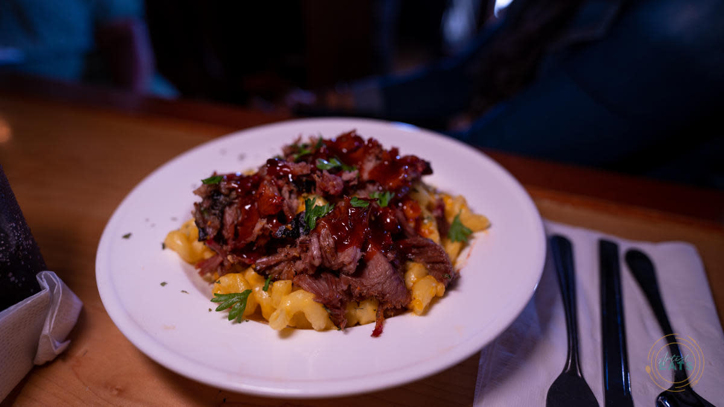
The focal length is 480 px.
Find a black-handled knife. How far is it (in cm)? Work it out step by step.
Pixel: (612, 330)
Opposite edges: (607, 241), (618, 406)
Span in the image = √((618 − 607)² + (406 − 241)²) = 165 px
Physical span ≈ 10.1 cm
Depth = focal length × physical span ÷ span in the image = 480 × 10.1 ÷ 165 = 29.4 cm
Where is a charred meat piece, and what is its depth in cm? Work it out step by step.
Pixel: (429, 257)
Opposite edges: (405, 239), (455, 277)
Span in the image = √((455 − 405)² + (277 − 239)²) = 63 px
Physical span ≈ 3.9 cm
Depth = focal length × physical span ÷ span in the image = 480 × 3.9 ÷ 63 = 29.7 cm
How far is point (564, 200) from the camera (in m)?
0.415
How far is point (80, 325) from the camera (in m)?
0.302
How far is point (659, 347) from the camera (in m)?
0.290
